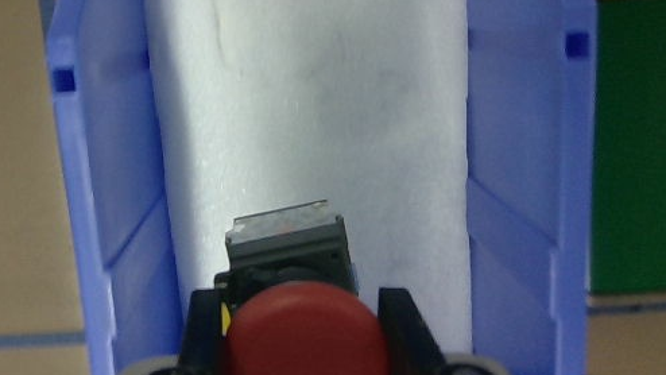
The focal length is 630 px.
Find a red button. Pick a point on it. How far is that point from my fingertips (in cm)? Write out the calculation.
Where the fingertips would meet: pixel (299, 329), depth ≈ 16.0 cm
Red button: pixel (305, 344), depth ≈ 13.4 cm
Forward = object depth - fingertip depth = 13.4 - 16.0 = -2.6 cm
Right of the fingertips ≈ -0.1 cm
Down from the fingertips ≈ -0.6 cm
Distance = √(forward² + right² + down²) = √((-2.6)² + (-0.1)² + (-0.6)²) = 2.7 cm
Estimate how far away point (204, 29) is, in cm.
34.0
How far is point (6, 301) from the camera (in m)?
0.399
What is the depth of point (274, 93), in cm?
34.2
